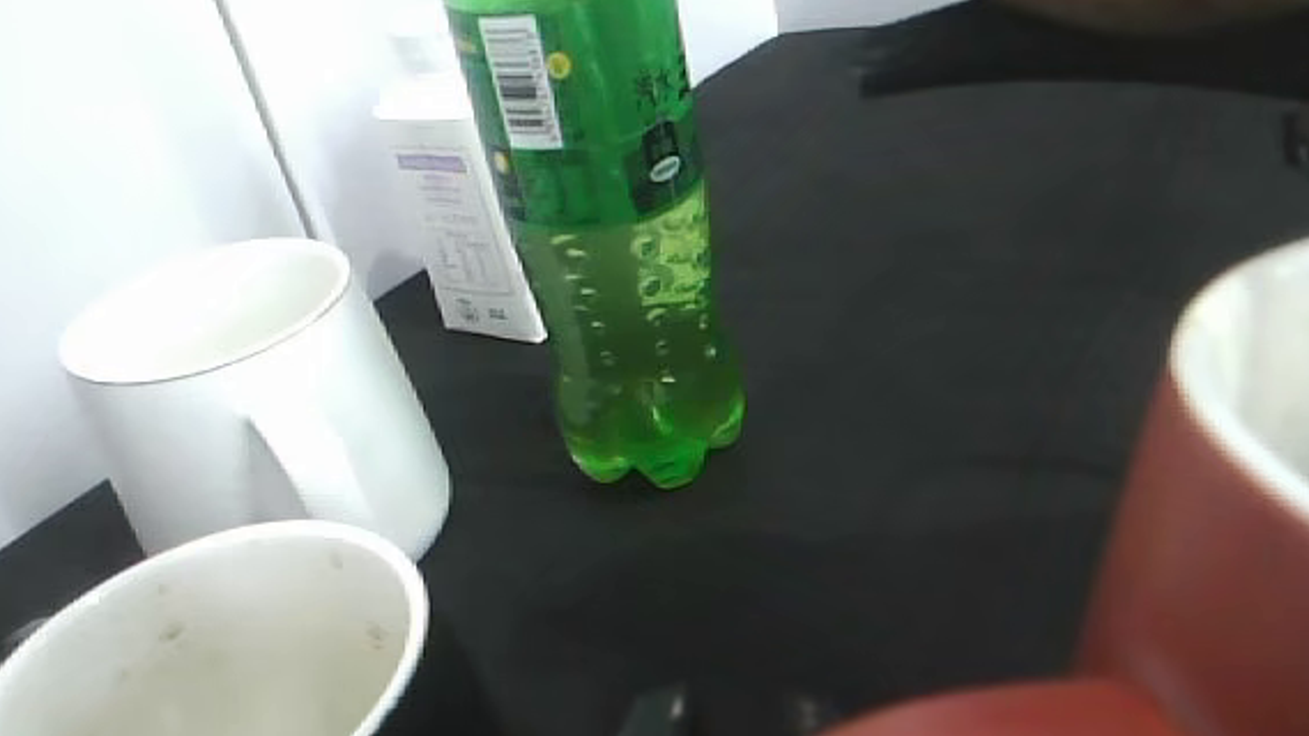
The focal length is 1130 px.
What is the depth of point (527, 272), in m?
0.325
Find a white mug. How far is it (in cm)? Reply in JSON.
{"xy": [251, 396], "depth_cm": 29.0}
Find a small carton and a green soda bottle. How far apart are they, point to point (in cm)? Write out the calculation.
Small carton: pixel (472, 238), depth ≈ 43.5 cm
Green soda bottle: pixel (603, 212), depth ≈ 30.0 cm
Offset across the image ≈ 6.7 cm
Depth offset = 43.5 - 30.0 = 13.5 cm
Distance = √(offset across the image² + depth offset²) = √(6.7² + 13.5²) = 15.1 cm
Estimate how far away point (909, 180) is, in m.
0.521
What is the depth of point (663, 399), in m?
0.341
